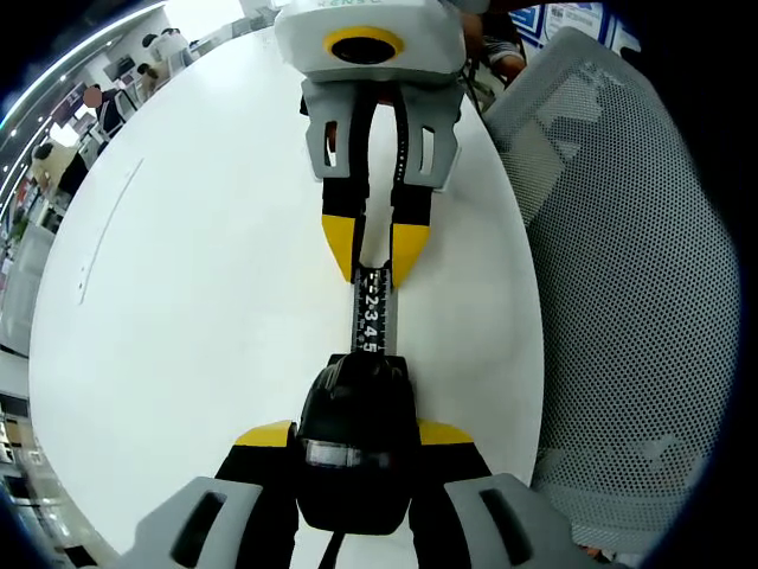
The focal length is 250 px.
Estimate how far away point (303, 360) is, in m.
0.17
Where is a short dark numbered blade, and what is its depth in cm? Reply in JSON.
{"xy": [372, 308], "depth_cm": 17.1}
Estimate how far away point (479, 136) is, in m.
0.21
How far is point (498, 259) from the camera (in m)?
0.17
